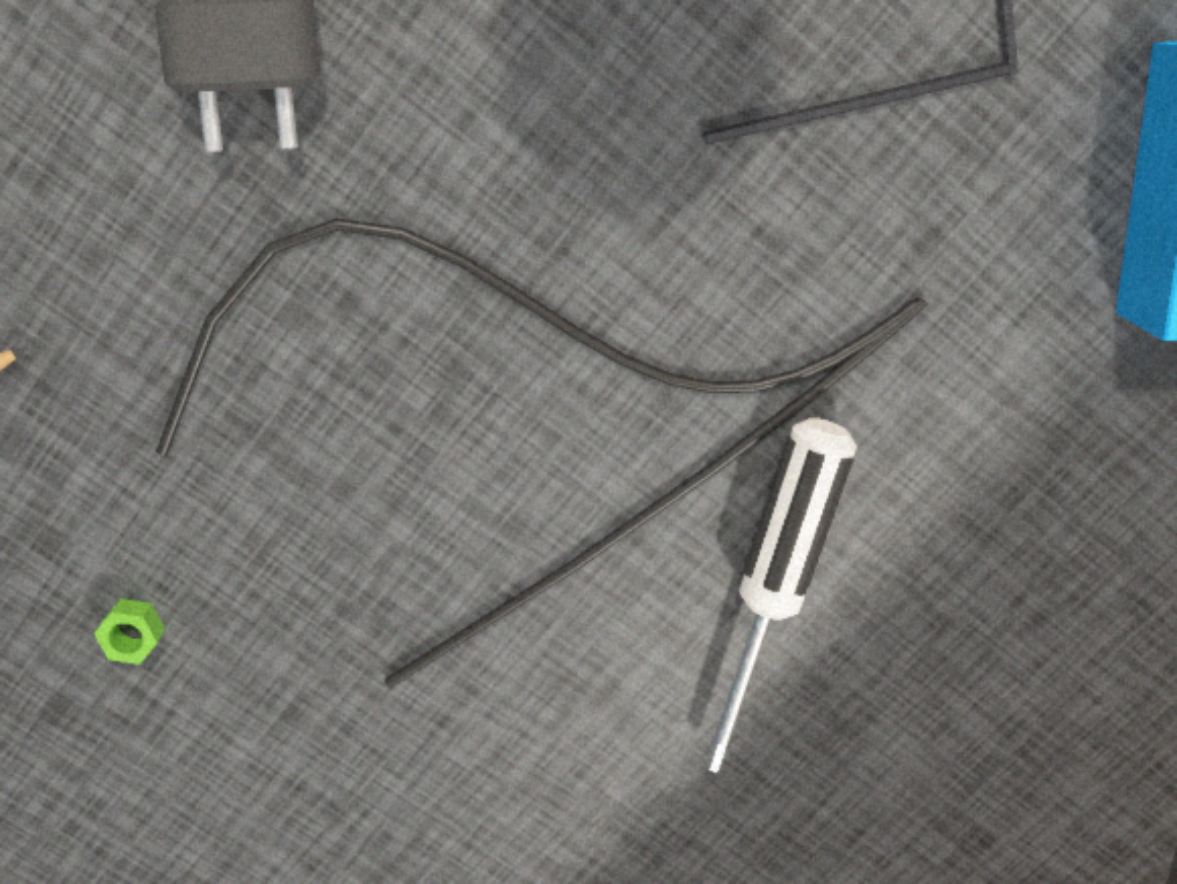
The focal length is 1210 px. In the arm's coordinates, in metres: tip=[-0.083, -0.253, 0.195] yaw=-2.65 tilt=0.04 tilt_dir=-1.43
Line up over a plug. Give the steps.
Plug: pixel (240, 51)
Where the gripper would land: (531, 191)
Offset right in the image ≈ -0.071 m
Offset up in the image ≈ 0.036 m
Image right, in the arm's axes = (cos(yaw), sin(yaw)) = (cos(-2.65), sin(-2.65)) = (-0.882, -0.472)
Image up, in the arm's axes = (-sin(yaw), cos(yaw)) = (0.472, -0.882)
Move = offset right · image right + offset up · image up = -0.071 · (-0.882, -0.472) + 0.036 · (0.472, -0.882) = (0.080, 0.002) m
Goal = tip + move = (-0.083, -0.253) + (0.080, 0.002) = (-0.003, -0.251) m
Length of the move = √(0.080² + 0.002²) = 0.080 m
Lined up already (within 0.02 m)? 0.080 ≥ 0.02, so no
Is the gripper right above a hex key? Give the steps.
Hex key: pixel (902, 90)
Where the gripper would land: (531, 191)
Offset right in the image ≈ 0.094 m
Offset up in the image ≈ 0.029 m
Image right, in the arm's axes = (cos(yaw), sin(yaw)) = (cos(-2.65), sin(-2.65)) = (-0.882, -0.472)
Image up, in the arm's axes = (-sin(yaw), cos(yaw)) = (0.472, -0.882)
Move = offset right · image right + offset up · image up = 0.094 · (-0.882, -0.472) + 0.029 · (0.472, -0.882) = (-0.069, -0.070) m
Goal = tip + move = (-0.083, -0.253) + (-0.069, -0.070) = (-0.152, -0.323) m
Length of the move = √((-0.069)² + (-0.070)²) = 0.098 m
Lined up (within 0.02 m)? 0.098 ≥ 0.02, so no
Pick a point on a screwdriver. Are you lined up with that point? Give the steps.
Screwdriver: pixel (787, 544)
Where the gripper would land: (531, 191)
Offset right in the image ≈ 0.072 m
Offset up in the image ≈ -0.092 m
Image right, in the arm's axes = (cos(yaw), sin(yaw)) = (cos(-2.65), sin(-2.65)) = (-0.882, -0.472)
Image up, in the arm's axes = (-sin(yaw), cos(yaw)) = (0.472, -0.882)
Move = offset right · image right + offset up · image up = 0.072 · (-0.882, -0.472) + (-0.092) · (0.472, -0.882) = (-0.107, 0.047) m
Goal = tip + move = (-0.083, -0.253) + (-0.107, 0.047) = (-0.190, -0.206) m
Length of the move = √((-0.107)² + 0.047²) = 0.117 m
Lined up (within 0.02 m)? 0.117 ≥ 0.02, so no
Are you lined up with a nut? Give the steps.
Nut: pixel (128, 645)
Where the gripper would land: (531, 191)
Offset right in the image ≈ -0.117 m
Offset up in the image ≈ -0.138 m
Image right, in the arm's axes = (cos(yaw), sin(yaw)) = (cos(-2.65), sin(-2.65)) = (-0.882, -0.472)
Image up, in the arm's axes = (-sin(yaw), cos(yaw)) = (0.472, -0.882)
Move = offset right · image right + offset up · image up = -0.117 · (-0.882, -0.472) + (-0.138) · (0.472, -0.882) = (0.038, 0.177) m
Goal = tip + move = (-0.083, -0.253) + (0.038, 0.177) = (-0.045, -0.076) m
Length of the move = √(0.038² + 0.177²) = 0.181 m
Lined up (within 0.02 m)? 0.181 ≥ 0.02, so no
